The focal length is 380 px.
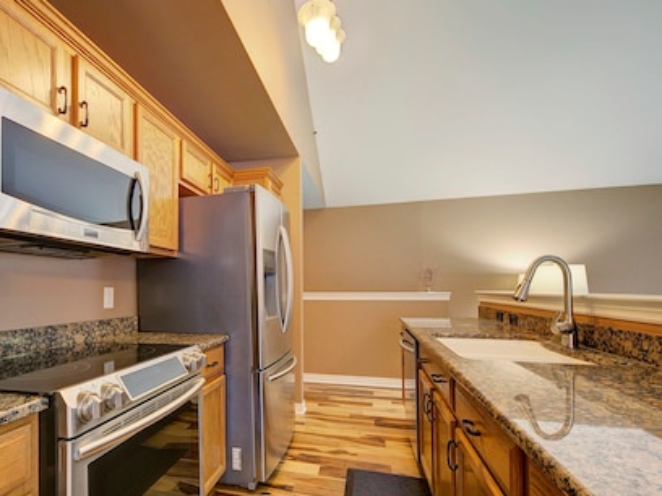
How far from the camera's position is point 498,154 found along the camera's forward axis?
4.26 m

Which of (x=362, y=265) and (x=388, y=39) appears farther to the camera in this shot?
(x=362, y=265)

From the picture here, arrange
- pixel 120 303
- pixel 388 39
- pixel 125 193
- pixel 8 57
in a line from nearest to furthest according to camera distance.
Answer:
pixel 8 57 < pixel 125 193 < pixel 120 303 < pixel 388 39

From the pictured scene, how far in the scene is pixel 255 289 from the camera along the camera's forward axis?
6.52ft

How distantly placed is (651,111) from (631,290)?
1.81 metres

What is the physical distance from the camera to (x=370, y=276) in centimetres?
472

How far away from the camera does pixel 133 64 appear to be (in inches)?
72.3

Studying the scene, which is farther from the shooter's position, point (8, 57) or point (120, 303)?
point (120, 303)

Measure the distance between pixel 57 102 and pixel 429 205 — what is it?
162 inches

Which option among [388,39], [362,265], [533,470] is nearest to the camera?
[533,470]

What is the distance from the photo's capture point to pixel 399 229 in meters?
4.78

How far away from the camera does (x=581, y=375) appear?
1.24 m

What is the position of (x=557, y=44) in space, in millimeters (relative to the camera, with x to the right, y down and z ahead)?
(1600, -1475, 3370)

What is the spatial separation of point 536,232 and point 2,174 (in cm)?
489

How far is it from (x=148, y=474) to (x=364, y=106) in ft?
11.2

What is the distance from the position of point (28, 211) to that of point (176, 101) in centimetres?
146

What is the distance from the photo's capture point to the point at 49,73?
1.17 m

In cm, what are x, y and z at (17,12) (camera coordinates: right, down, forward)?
(-96, -72, 107)

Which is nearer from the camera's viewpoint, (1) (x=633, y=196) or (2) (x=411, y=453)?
(2) (x=411, y=453)

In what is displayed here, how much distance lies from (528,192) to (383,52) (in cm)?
241

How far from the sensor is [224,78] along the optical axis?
2.00 metres

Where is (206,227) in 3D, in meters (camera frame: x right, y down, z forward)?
(-0.71, -0.11, 2.03)

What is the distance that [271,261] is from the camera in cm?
224
